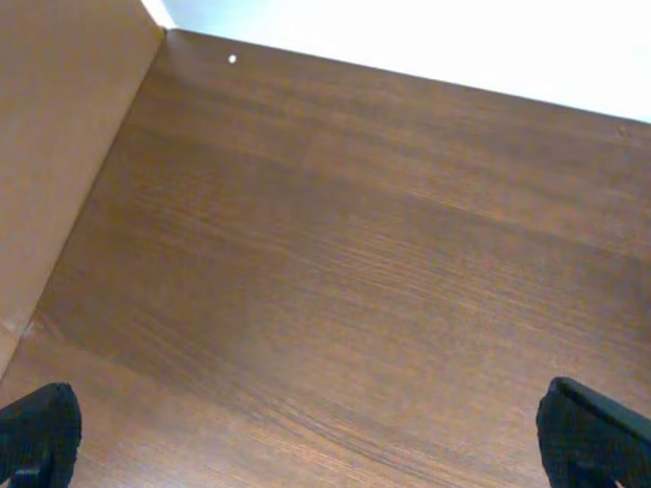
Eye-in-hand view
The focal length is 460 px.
The depth of the spot at (2,355) is 515 mm.
In the real scene, the spot at (405,142) and the spot at (167,389) are separated by 379 mm, point to point.
In this image, the depth of the spot at (545,227) is roughly 476 mm.
Looking through the camera, the spot at (367,78) is about 557 mm away.
Measured from the camera, the closer of the spot at (405,142) and the spot at (51,477) is the spot at (51,477).
Along the camera's viewing axis, the spot at (621,146) is 487 mm out.
The depth of the spot at (167,389) is 488 mm.
